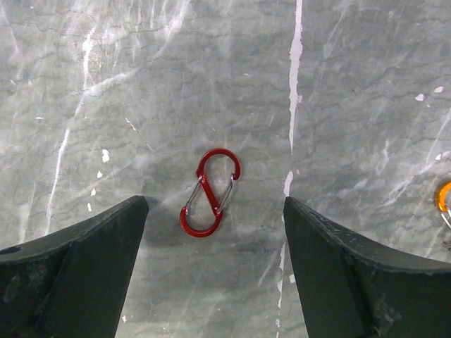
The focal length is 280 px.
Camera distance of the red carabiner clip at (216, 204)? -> The z-distance from the camera to the red carabiner clip at (216, 204) is 6.0 inches.
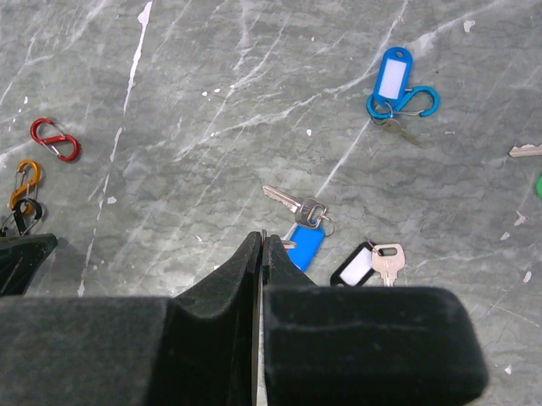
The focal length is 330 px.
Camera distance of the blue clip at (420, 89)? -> The z-distance from the camera to the blue clip at (420, 89) is 9.6 inches.
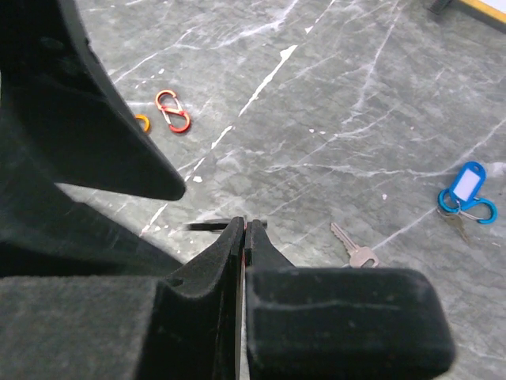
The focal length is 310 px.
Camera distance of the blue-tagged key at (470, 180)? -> The z-distance from the camera to the blue-tagged key at (470, 180) is 11.0 inches.
